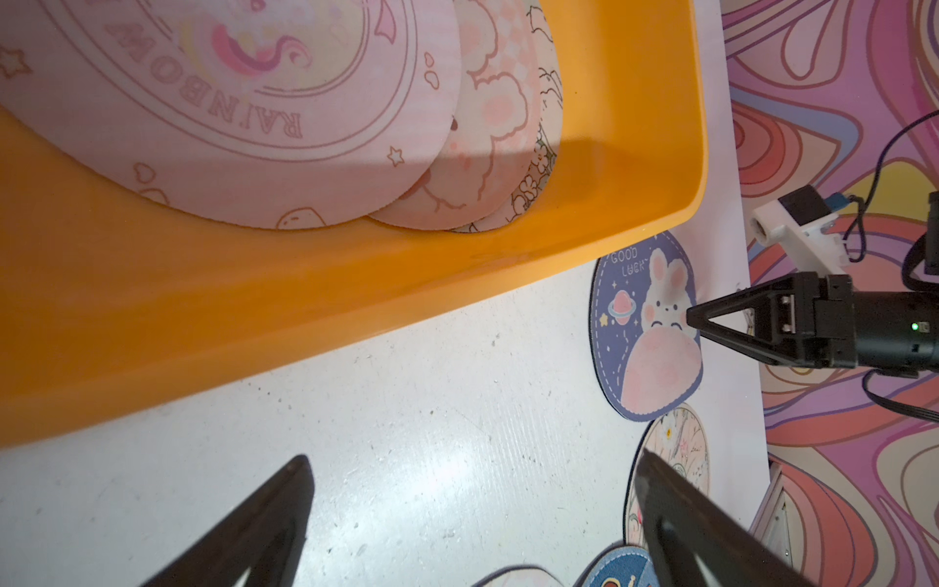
In this image, is the pink coaster at <520, 200> less than 22 centimeters from the tips of the fingers? (yes/no) yes
How far past the fingertips, in the pointing direction, is the pale round alpaca-print coaster at <281, 108>? 8.3 centimeters
The shallow yellow plastic storage box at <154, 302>, the blue coaster at <643, 339>: which is nearer to the fingertips? the shallow yellow plastic storage box
Which direction and how far sideways to align the fingertips with the pale round alpaca-print coaster at <281, 108>? left 7.4 centimeters
